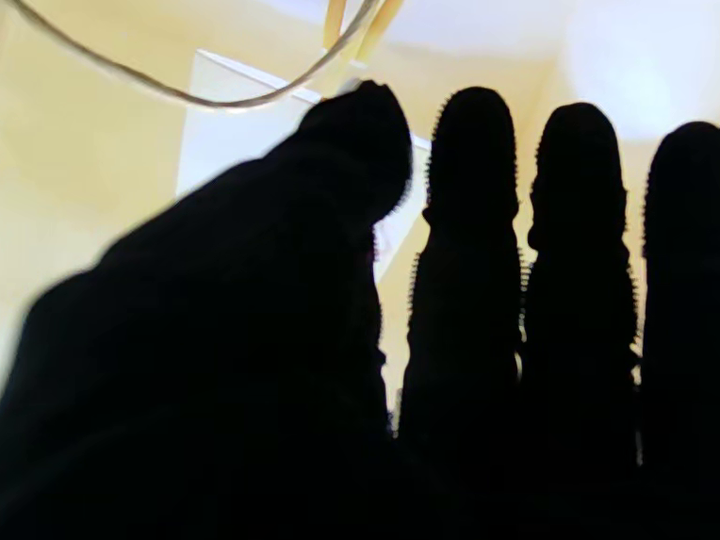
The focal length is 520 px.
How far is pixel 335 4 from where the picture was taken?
43.8cm

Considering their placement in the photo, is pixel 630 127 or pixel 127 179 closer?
pixel 630 127

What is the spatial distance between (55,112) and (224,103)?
0.161m

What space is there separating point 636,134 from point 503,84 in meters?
0.124

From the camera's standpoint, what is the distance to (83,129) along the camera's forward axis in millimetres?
506

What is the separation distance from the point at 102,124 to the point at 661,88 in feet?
1.632

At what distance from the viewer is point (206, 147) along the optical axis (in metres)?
0.486

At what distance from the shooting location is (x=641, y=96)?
40.5cm

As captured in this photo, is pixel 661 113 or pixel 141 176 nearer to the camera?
pixel 661 113

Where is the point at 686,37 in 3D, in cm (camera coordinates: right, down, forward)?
(26.8, -19.2, 38.3)

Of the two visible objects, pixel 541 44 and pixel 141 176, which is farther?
pixel 141 176

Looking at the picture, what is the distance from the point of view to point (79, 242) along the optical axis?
1.745ft

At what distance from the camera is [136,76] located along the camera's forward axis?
0.484m

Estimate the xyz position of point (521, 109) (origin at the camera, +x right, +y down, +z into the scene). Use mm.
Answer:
(141, -139, 428)

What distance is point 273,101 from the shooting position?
1.512 ft

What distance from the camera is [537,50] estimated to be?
41.1 centimetres

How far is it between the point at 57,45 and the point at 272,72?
0.197m

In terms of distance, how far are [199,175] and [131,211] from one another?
7.6 centimetres

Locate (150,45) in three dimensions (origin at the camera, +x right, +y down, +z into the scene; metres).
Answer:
(-0.181, -0.197, 0.475)

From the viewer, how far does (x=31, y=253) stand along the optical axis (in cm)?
54.3

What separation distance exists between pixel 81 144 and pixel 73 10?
4.53 inches
